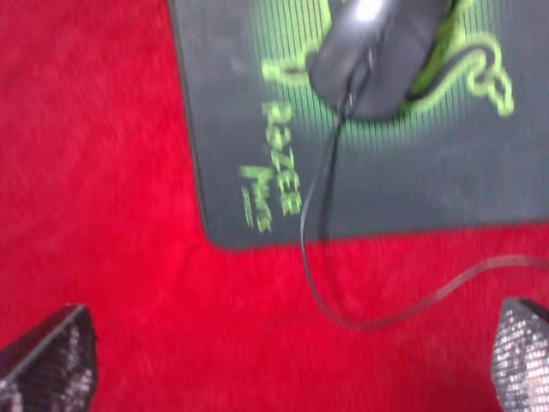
How far ahead along the tool axis is the mouse from the TCP?
Roughly 207 mm.
Could you tell me the side and height adjustment to line the gripper up with the mouse?
Right 52 mm; up 41 mm.
